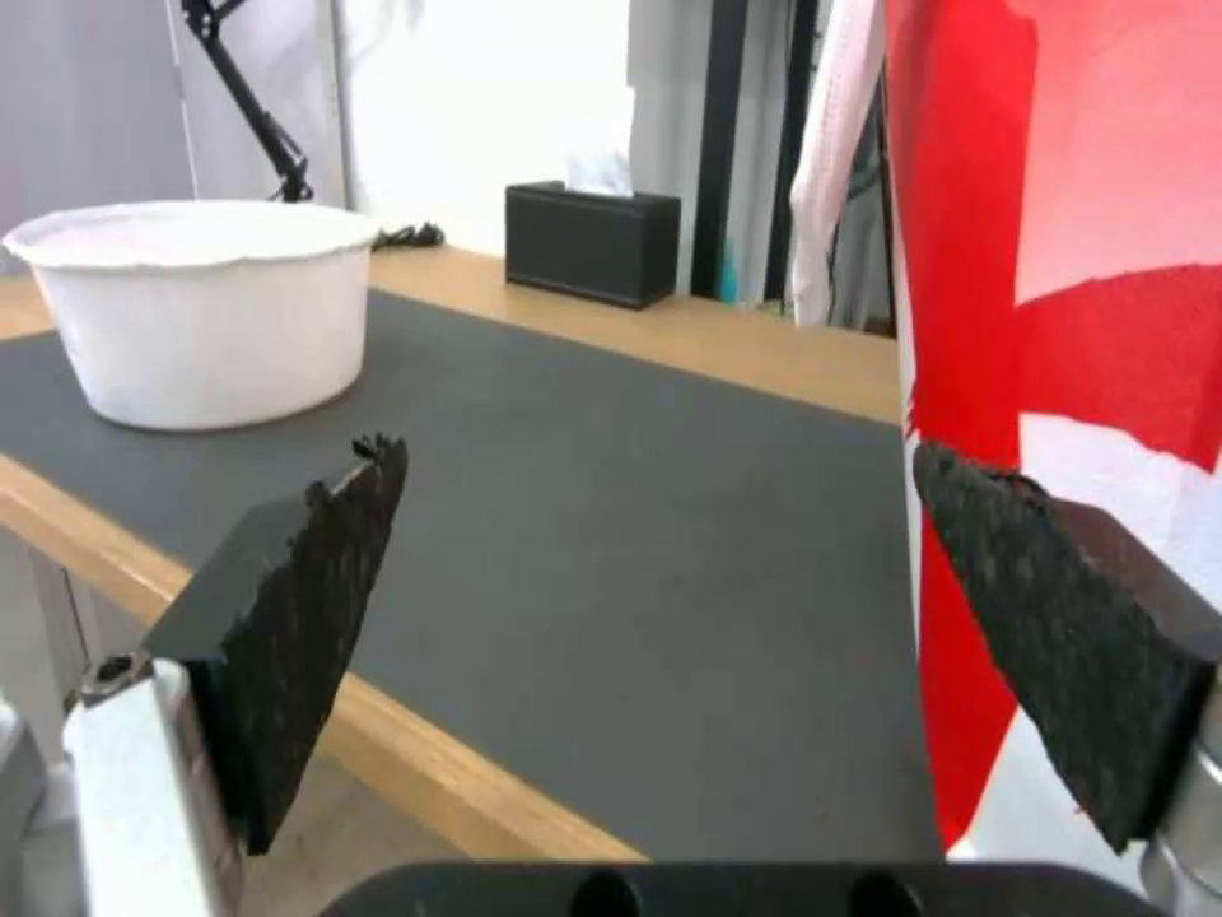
The physical length of the black tissue box comes to roughly 227 mm.
The z-distance from the camera to the black tissue box is 759 mm.
